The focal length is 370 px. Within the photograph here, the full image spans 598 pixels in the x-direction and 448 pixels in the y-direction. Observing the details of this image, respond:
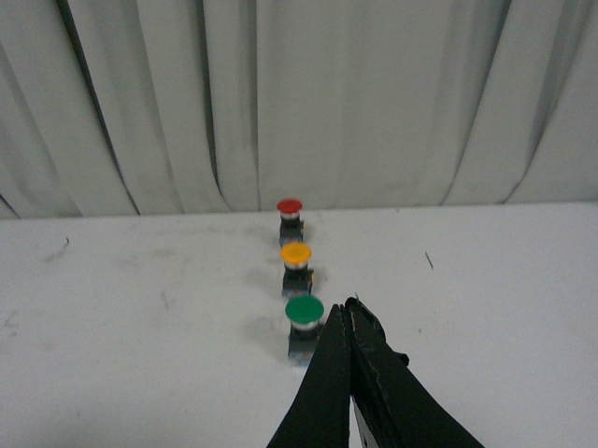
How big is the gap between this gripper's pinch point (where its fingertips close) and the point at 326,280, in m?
0.426

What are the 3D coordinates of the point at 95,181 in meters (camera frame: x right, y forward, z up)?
(-0.352, 0.639, 0.082)

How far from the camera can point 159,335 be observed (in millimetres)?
445

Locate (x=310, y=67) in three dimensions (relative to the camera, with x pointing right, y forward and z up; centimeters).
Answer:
(1.6, 52.6, 22.9)

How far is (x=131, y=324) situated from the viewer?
1.515 feet

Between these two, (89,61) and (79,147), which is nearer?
(89,61)

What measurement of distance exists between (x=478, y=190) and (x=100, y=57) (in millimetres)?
637

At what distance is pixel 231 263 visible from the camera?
561 millimetres

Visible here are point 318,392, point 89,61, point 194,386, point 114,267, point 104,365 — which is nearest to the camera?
point 318,392

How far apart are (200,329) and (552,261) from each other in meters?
0.507

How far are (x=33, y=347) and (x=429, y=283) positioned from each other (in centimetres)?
50.3

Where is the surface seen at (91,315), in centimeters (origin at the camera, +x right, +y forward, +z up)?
(-26.9, 47.7, -11.3)

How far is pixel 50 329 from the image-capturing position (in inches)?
18.04

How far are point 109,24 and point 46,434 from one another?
490 millimetres

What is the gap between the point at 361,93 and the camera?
1.809 ft

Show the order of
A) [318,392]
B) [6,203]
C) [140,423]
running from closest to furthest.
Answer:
[318,392], [140,423], [6,203]

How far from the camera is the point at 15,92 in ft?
1.821

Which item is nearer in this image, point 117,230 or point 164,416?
point 164,416

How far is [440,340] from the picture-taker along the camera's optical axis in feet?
1.392

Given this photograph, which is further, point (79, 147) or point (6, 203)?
point (6, 203)

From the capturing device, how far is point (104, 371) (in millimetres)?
403

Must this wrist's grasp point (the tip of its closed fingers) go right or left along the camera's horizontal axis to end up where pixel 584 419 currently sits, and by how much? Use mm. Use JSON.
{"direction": "right", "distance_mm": 256}

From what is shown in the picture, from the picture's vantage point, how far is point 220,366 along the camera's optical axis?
15.89 inches

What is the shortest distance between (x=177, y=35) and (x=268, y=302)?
0.378 meters

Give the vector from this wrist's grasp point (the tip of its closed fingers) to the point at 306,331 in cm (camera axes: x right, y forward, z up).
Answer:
(-0.1, 27.5, -8.2)

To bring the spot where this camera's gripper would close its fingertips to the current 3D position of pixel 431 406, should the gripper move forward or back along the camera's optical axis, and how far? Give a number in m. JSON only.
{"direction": "back", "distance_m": 0.036}

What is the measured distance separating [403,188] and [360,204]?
0.081 m
